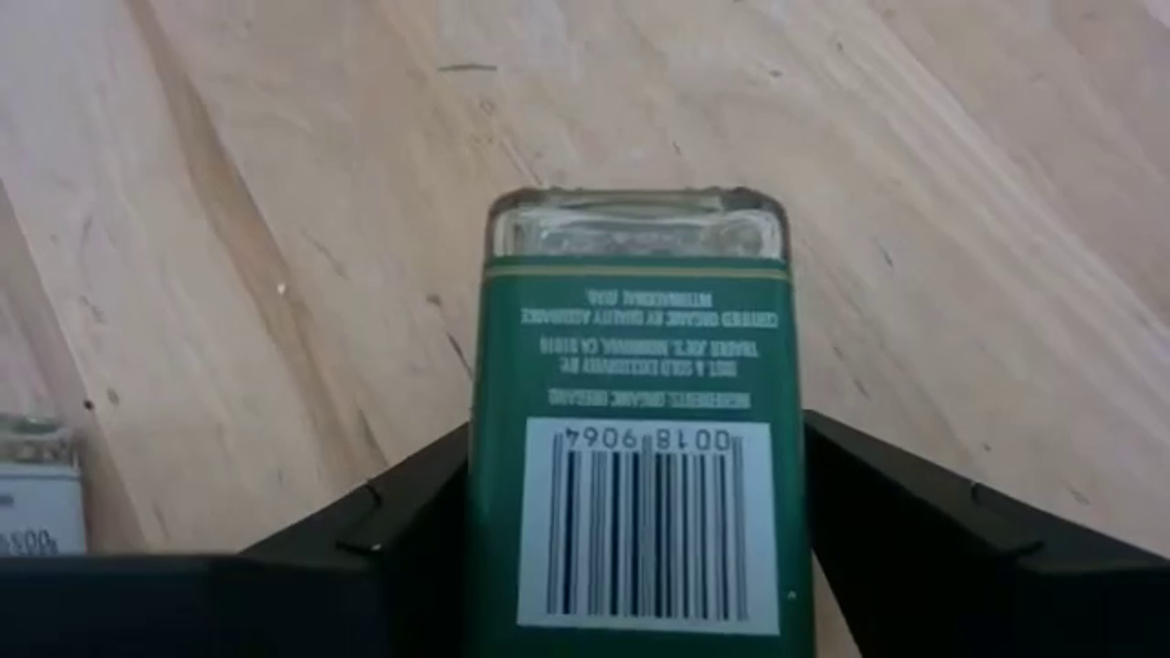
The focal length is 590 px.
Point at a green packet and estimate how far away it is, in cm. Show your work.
Location: (640, 554)
Opposite edges: (472, 423), (799, 423)
Span in pixels = 799 − 472 = 327 px
Actual span ≈ 4.1 cm
Depth = focal length × actual span / span in pixels = 590 × 4.1 / 327 = 7.4 cm
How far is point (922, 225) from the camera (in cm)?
11.5
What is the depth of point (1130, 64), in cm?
12.1
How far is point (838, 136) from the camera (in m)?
0.119
